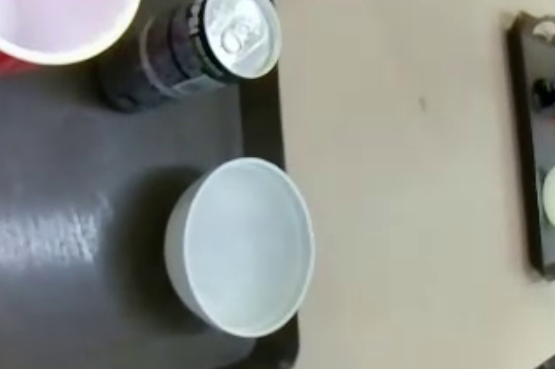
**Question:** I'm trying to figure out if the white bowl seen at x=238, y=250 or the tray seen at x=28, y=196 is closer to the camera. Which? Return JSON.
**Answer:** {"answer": "tray"}

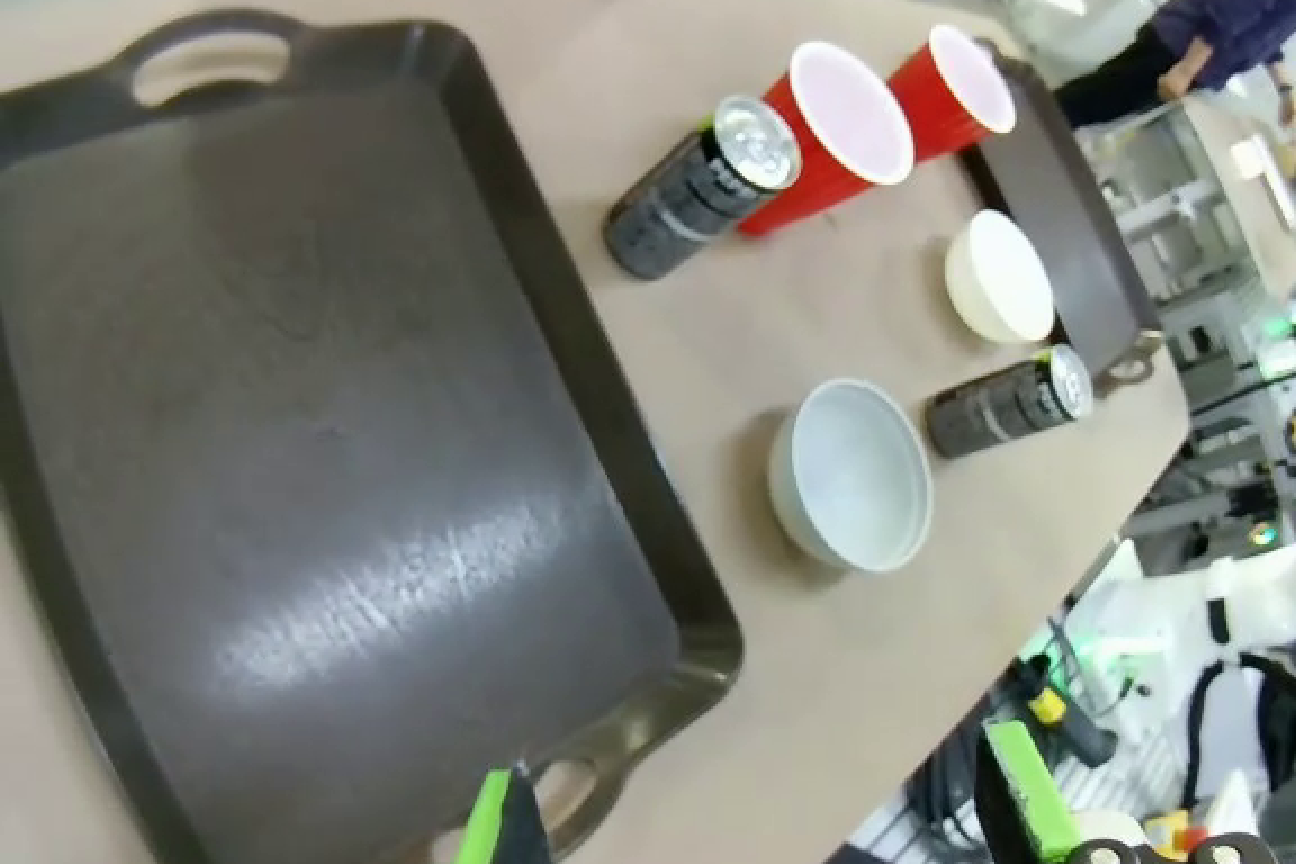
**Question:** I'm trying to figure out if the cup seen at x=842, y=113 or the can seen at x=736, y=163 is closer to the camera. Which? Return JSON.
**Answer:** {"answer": "can"}

